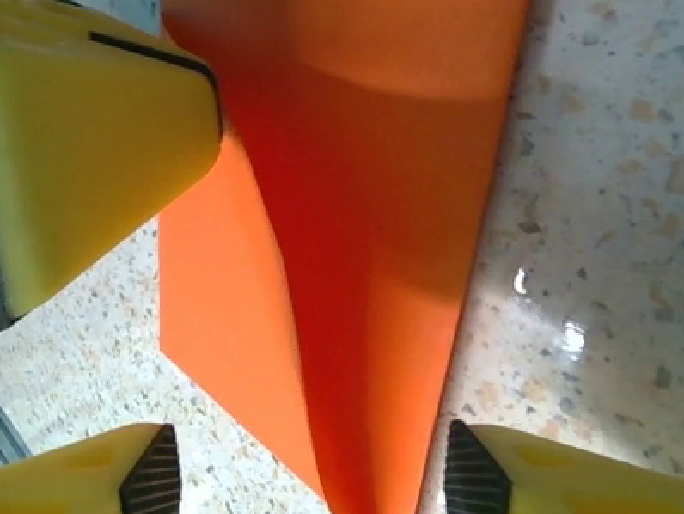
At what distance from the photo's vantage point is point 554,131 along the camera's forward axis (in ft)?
0.30

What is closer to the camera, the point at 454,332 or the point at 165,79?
the point at 165,79

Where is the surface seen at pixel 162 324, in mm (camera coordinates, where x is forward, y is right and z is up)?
(191, -51, -19)

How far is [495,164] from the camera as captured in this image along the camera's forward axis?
10.1 cm

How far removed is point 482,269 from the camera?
0.11 m

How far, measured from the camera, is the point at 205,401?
0.611 ft

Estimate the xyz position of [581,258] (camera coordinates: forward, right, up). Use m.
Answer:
(0.096, 0.033, 0.000)

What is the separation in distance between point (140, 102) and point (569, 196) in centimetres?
6.1

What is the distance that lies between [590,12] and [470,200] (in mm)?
32

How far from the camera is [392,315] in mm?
122

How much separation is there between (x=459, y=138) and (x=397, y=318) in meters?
0.04

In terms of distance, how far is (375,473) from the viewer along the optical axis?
0.457 ft

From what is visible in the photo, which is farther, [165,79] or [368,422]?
[368,422]

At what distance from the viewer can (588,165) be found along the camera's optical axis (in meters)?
0.09

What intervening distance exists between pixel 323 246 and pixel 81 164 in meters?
0.06

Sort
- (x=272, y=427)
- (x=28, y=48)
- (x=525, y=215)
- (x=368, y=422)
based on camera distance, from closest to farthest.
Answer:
(x=28, y=48)
(x=525, y=215)
(x=368, y=422)
(x=272, y=427)

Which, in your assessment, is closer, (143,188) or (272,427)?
(143,188)

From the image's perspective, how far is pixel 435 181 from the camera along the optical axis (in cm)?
10.7

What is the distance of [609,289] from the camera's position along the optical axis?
94mm

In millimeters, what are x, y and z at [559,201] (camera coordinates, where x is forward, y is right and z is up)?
(96, 30, 8)

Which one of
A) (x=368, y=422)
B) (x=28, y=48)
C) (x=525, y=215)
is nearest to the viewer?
(x=28, y=48)

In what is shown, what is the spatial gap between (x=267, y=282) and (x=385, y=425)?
0.130 ft

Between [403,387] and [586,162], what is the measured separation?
2.16 inches
